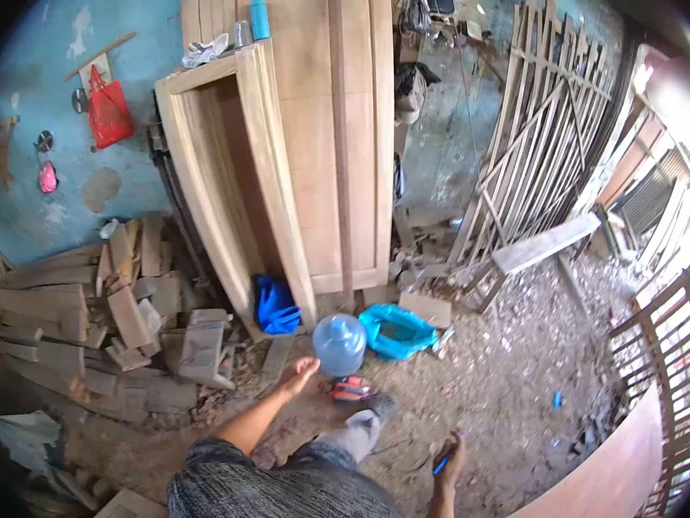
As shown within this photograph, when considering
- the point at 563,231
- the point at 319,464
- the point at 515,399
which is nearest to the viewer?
the point at 319,464

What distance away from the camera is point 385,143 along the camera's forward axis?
1139 millimetres

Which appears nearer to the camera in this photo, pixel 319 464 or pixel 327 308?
pixel 319 464

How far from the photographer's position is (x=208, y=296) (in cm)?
158.3

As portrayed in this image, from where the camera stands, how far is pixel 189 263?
148.5 cm

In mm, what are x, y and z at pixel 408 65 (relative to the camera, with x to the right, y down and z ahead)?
(284, -881, 948)

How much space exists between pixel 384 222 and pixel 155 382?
1.749 metres

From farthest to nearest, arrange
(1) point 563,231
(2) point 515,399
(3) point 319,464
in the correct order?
1. (1) point 563,231
2. (2) point 515,399
3. (3) point 319,464

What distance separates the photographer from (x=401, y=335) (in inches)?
60.14

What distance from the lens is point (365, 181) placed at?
4.150 ft

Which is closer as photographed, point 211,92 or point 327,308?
point 211,92

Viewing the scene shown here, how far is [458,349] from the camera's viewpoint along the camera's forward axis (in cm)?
155.1

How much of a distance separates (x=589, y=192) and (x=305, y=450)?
9.728 ft

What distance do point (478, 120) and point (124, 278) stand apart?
2.386m

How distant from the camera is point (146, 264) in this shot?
4.559ft

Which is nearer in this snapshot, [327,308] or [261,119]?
[261,119]

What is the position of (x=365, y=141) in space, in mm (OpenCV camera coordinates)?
(92, -539, 1132)

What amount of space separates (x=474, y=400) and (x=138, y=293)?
224.0 cm

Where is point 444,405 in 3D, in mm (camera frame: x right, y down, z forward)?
(585, 865, 1313)

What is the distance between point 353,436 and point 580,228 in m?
2.529

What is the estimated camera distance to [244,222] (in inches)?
51.93

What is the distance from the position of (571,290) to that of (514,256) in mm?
1254

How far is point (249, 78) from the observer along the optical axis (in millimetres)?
702
